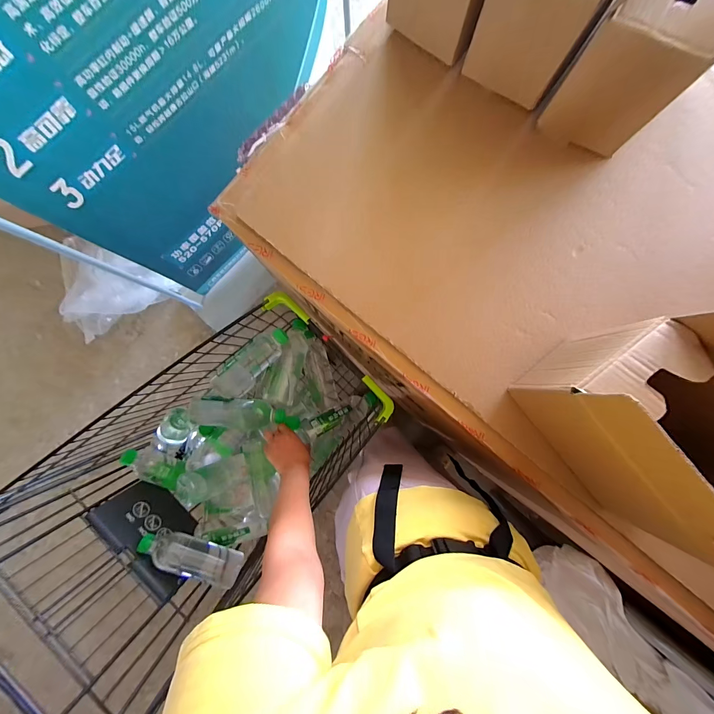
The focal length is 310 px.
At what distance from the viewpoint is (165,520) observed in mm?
697

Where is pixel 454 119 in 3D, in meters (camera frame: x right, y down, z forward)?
(0.159, -0.385, 0.510)

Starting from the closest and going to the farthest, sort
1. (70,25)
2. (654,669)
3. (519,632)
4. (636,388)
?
(519,632) < (636,388) < (70,25) < (654,669)

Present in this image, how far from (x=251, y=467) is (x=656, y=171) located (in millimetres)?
888

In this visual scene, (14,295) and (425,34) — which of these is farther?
(14,295)

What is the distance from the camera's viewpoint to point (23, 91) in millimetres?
472

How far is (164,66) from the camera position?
1.899 ft

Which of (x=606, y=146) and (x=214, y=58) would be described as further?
(x=214, y=58)

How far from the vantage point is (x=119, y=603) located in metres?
0.56

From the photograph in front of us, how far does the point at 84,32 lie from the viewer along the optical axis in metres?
0.47

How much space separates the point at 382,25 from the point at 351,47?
60 mm

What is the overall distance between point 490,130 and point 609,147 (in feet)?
0.58

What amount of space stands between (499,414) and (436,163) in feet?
1.36

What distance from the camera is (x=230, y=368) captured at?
667mm

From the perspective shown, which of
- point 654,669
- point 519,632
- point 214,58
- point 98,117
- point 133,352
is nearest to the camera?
point 519,632

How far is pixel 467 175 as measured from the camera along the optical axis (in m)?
0.52

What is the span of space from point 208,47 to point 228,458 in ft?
2.78

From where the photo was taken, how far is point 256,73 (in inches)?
27.94

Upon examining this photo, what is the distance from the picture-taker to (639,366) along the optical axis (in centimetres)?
32.1

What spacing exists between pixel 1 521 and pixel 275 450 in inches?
18.47

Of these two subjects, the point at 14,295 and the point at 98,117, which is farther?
the point at 14,295

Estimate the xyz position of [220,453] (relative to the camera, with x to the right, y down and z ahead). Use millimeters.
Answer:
(-313, 221, 719)

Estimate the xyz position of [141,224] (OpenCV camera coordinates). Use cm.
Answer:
(-55.3, -34.0, 80.6)
